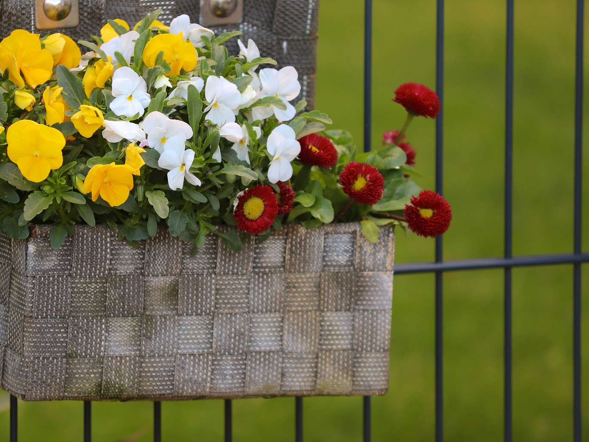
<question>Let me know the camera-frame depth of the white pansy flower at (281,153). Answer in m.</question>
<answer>I'd estimate 0.887 m.</answer>
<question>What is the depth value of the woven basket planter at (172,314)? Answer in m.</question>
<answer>That's 0.906 m.</answer>
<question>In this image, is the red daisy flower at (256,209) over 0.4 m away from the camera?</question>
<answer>yes</answer>
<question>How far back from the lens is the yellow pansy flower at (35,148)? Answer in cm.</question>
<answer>It's 84.8 cm away.</answer>
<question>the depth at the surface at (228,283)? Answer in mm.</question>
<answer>The camera is 913 mm from the surface at (228,283).</answer>
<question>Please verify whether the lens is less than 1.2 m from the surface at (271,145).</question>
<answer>yes</answer>
